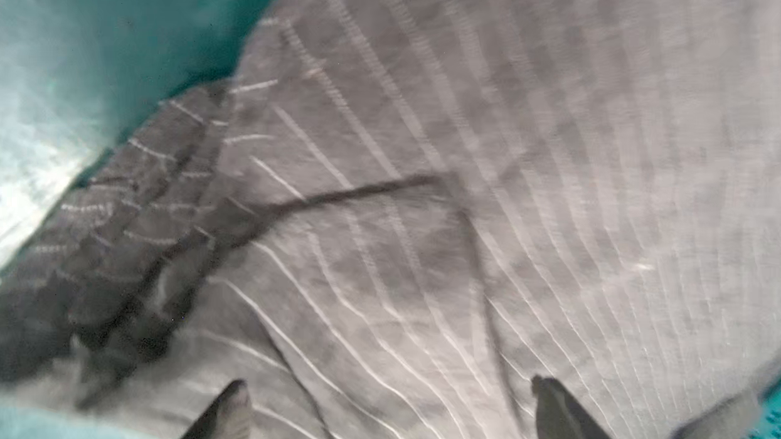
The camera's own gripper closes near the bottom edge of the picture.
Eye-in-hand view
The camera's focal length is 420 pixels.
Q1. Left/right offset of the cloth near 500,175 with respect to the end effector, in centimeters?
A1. Right: 3.7cm.

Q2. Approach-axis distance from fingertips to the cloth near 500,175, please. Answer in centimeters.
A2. 6.2cm.

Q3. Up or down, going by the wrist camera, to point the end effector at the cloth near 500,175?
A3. Up.

